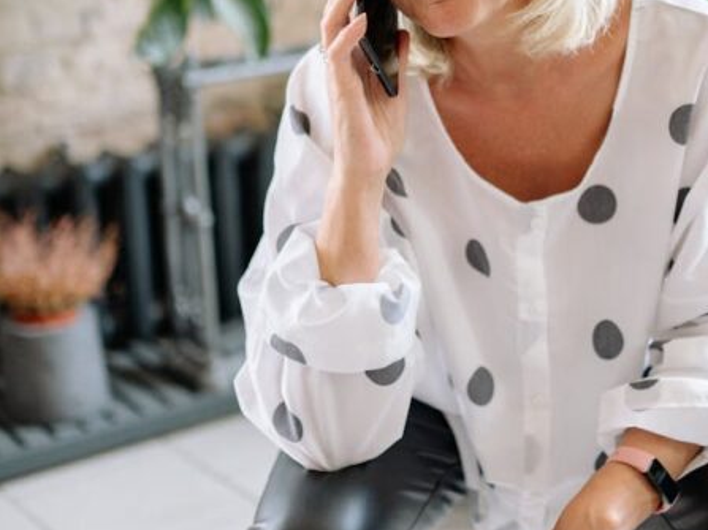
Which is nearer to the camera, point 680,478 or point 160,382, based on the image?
point 680,478

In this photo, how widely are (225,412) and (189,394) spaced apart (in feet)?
0.29

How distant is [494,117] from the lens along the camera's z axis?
1668mm

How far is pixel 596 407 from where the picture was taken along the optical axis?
5.49 feet

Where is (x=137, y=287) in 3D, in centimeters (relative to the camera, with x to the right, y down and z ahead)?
(-47, 5, 326)

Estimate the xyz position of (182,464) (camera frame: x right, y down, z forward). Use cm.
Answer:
(-33, 38, 287)

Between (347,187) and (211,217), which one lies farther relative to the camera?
(211,217)

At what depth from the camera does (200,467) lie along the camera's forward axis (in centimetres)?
285

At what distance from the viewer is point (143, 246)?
3.22m

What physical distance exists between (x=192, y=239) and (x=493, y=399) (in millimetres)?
1572

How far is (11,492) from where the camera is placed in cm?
279

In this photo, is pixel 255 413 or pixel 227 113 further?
pixel 227 113

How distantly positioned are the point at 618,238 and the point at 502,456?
0.93 feet

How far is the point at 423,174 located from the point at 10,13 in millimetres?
1661

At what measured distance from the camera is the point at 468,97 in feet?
5.48

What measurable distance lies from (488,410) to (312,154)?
354 mm

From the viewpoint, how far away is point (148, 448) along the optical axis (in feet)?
9.65

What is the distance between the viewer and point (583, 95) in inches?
64.6

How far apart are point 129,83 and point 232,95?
0.83 ft

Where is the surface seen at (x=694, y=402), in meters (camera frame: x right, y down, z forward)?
(0.35, 0.14, 1.48)

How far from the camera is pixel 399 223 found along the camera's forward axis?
1696 millimetres
